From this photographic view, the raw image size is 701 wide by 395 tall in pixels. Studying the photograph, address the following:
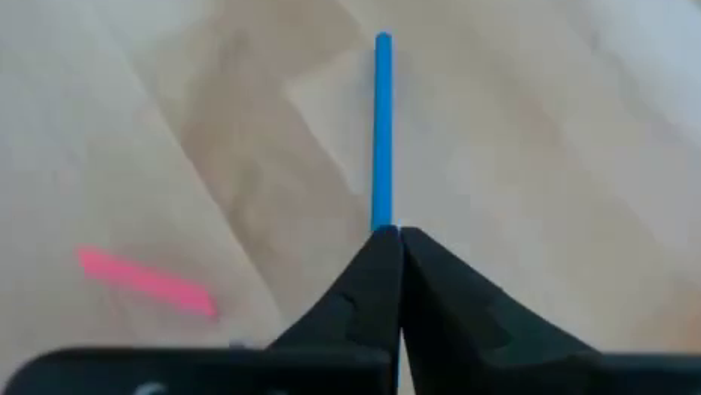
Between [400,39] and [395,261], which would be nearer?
[395,261]

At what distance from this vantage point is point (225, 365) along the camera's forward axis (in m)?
0.035

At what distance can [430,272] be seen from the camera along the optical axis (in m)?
0.085

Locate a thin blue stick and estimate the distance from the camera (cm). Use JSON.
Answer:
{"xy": [382, 130], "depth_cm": 20.7}

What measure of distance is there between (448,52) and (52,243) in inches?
7.23

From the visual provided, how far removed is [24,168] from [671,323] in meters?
0.261

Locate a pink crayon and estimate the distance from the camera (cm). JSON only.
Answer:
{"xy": [148, 282], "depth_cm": 17.8}

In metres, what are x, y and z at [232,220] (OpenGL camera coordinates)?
(-0.045, -0.009, -0.189)

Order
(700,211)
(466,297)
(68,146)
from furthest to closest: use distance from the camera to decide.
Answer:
1. (700,211)
2. (68,146)
3. (466,297)

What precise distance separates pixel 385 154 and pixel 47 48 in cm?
15.1

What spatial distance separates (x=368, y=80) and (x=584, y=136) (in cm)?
10.0

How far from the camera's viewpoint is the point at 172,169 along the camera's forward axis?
0.193 m

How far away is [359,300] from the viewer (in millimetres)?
73

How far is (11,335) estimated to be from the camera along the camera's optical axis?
0.168 meters

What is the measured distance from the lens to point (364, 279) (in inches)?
3.20

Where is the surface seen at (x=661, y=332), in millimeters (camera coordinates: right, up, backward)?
(122, -53, -193)

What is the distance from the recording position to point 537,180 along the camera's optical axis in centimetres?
20.9

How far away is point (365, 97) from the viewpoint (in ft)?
0.698

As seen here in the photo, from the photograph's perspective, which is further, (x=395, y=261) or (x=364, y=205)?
(x=364, y=205)
